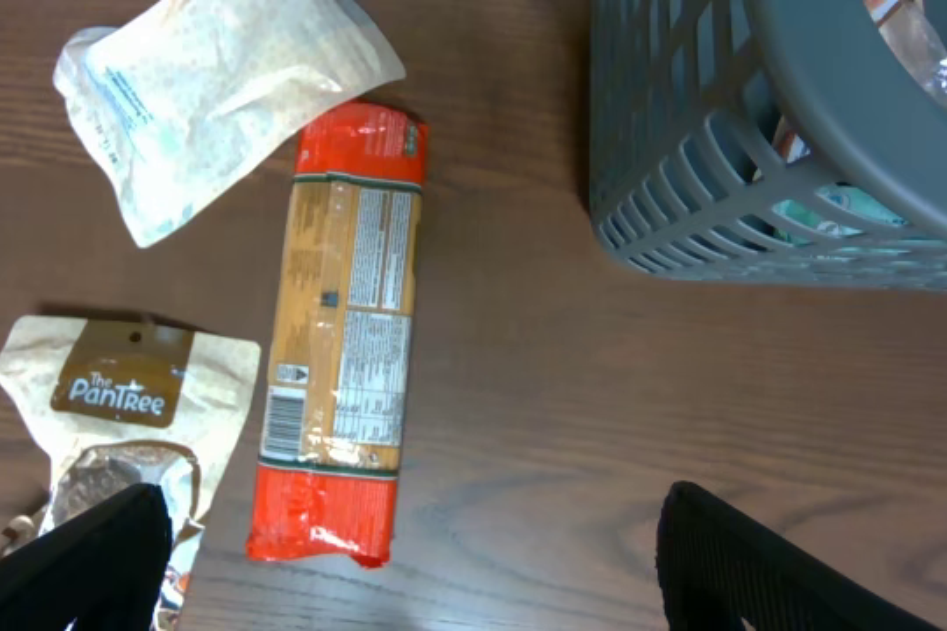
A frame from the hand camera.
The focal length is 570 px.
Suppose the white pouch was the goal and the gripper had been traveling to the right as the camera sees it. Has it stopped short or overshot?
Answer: overshot
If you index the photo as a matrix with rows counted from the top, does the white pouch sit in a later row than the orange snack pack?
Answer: no
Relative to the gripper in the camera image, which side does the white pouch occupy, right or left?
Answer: left
